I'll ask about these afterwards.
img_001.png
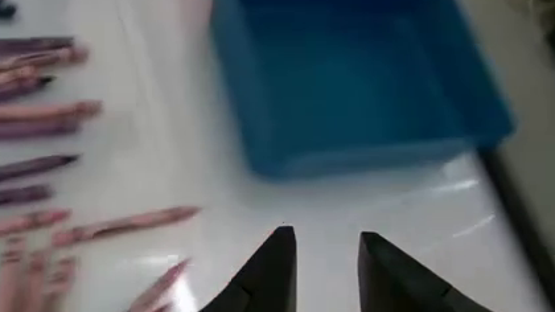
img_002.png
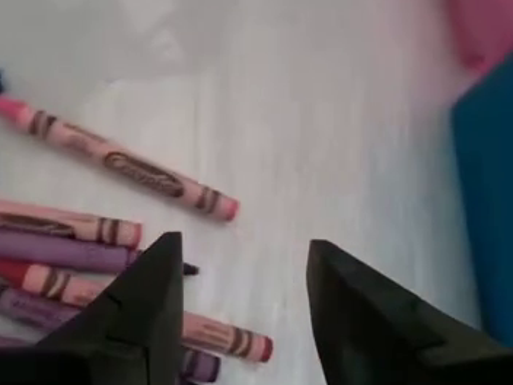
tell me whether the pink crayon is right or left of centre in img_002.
left
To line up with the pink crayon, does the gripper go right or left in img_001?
left
